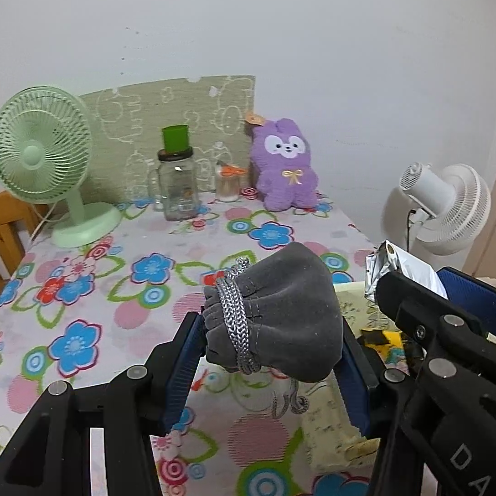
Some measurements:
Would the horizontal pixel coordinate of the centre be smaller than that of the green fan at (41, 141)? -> no
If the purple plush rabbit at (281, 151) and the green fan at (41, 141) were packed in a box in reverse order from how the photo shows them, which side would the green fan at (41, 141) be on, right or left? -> right
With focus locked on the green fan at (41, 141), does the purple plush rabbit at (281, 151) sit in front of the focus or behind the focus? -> behind the focus
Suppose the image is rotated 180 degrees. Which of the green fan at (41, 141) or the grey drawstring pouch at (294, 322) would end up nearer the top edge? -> the grey drawstring pouch
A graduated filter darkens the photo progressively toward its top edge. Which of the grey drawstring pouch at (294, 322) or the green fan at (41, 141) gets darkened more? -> the green fan
